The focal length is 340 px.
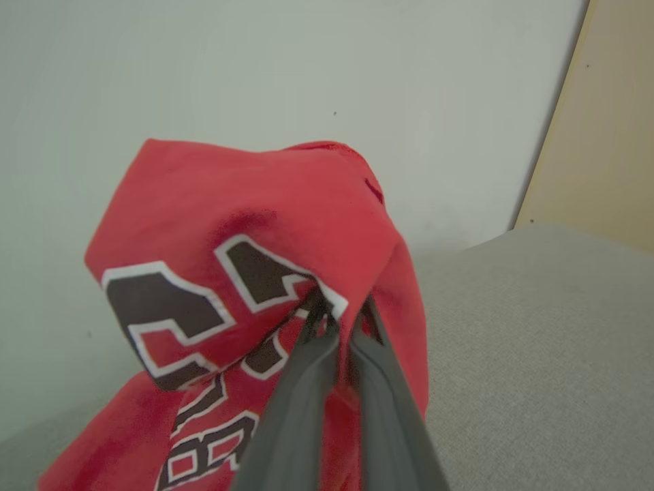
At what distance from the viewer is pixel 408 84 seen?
55.8 cm

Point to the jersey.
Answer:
(238,272)

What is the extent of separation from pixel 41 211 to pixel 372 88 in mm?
461

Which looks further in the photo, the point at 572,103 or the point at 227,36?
the point at 572,103

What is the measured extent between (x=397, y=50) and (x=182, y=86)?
1.054 feet

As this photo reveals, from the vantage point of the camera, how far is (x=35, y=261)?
393 mm

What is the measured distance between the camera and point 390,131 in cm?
57.9

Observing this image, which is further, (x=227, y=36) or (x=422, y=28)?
(x=422, y=28)

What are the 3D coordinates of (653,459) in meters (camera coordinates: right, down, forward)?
(0.220, 0.143, 0.188)

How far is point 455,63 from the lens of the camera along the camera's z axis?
0.594 metres

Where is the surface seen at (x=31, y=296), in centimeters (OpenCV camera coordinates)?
(-35.7, 6.1, 40.4)

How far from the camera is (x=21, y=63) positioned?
0.328m

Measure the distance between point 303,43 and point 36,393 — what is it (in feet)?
1.933

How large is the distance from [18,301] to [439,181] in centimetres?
70.3

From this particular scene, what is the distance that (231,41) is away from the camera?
39.8cm

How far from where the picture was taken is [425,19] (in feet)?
1.726

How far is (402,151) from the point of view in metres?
0.611

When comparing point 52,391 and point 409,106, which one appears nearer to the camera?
point 52,391
